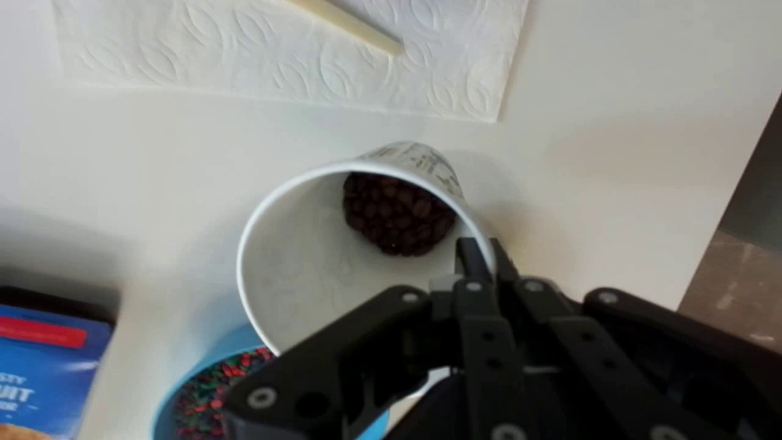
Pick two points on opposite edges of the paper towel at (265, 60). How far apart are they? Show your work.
Real size ≈ 28.6 cm
Endpoints: (62, 60), (512, 60)
Size in the image = 512 − 62 = 450 px
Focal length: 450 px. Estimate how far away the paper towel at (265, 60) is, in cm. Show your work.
Depth = focal length × real size / size in the image = 450 × 28.6 / 450 = 28.6 cm
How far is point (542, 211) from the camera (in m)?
0.392
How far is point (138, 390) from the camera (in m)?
0.373
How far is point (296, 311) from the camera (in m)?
0.174
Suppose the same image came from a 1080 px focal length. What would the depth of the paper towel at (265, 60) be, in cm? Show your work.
Depth = focal length × real size / size in the image = 1080 × 28.6 / 450 = 68.6 cm
